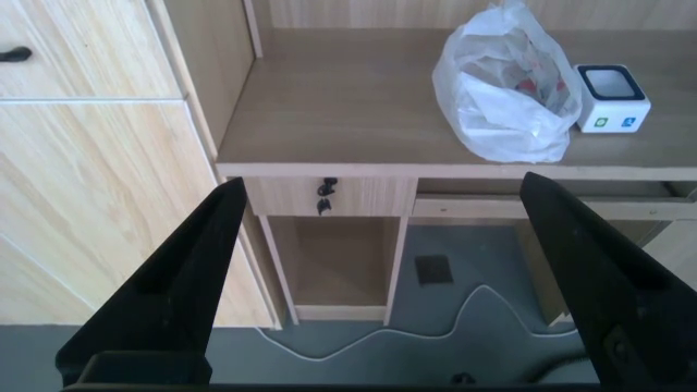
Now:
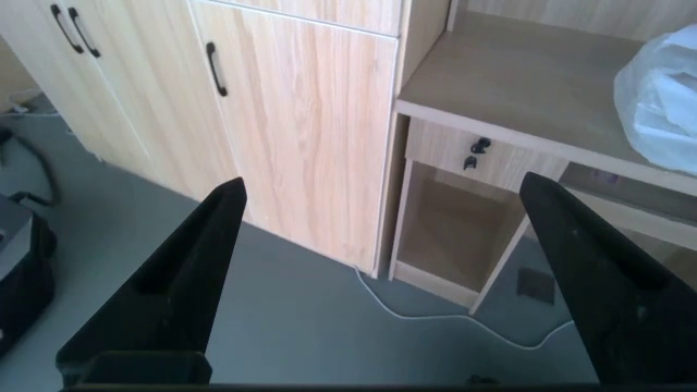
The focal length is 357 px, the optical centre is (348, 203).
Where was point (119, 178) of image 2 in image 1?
out of view
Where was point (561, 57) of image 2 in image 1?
[380, 61]
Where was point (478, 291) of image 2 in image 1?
[385, 303]
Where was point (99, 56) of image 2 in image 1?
out of view
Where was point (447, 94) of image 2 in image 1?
[273, 138]
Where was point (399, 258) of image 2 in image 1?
[296, 303]
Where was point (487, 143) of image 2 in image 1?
[333, 181]
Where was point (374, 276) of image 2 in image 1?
[278, 327]
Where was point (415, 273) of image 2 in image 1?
[318, 310]
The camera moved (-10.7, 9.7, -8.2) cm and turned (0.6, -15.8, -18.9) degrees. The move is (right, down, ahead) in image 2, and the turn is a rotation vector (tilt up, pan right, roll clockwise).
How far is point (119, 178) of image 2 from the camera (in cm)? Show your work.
Same point in image 1: out of view, so can't triangulate
Depth by eye ~ 134.5 cm
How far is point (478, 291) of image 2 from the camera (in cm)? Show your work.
Same point in image 1: (385, 303)
Lens distortion: small
Without the rotation = (385, 303) rotated by (-0.6, 15.8, 18.9) degrees = (450, 336)
Shift in y = 336 - 291 = 45 px
Pixels from centre = 336 - 203 = 133 px
Depth = (focal length * move down - pixels from centre * move ahead) / shift = (357 * 9.7 - 133 * (-8.2)) / 45 = (3462.9 - (-1090.6)) / 45 = 4553.5 / 45 = 101.2 cm
